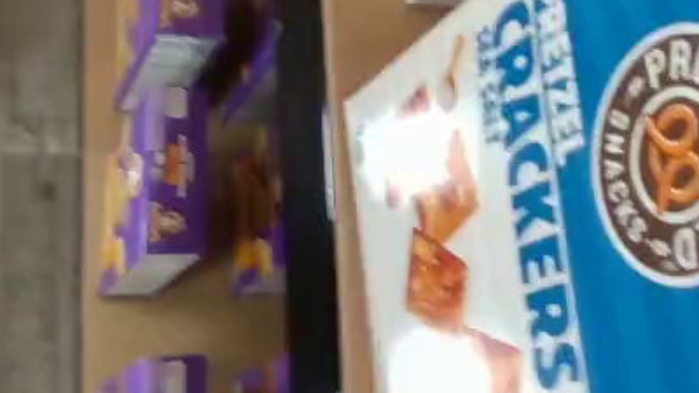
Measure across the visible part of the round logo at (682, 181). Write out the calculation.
Physical size ~ 5.6 cm
Edge pixels: (682, 23), (682, 285)
Size in the image = 285 - 23 = 262 px
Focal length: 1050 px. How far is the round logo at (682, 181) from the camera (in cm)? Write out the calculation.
Distance = focal length * physical size / size in the image = 1050 * 5.6 / 262 = 22.4 cm
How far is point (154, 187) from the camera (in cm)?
81.0
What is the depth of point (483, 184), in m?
0.296
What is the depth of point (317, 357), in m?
0.398
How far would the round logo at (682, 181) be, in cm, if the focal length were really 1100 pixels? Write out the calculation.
Distance = focal length * physical size / size in the image = 1100 * 5.6 / 262 = 23.5 cm
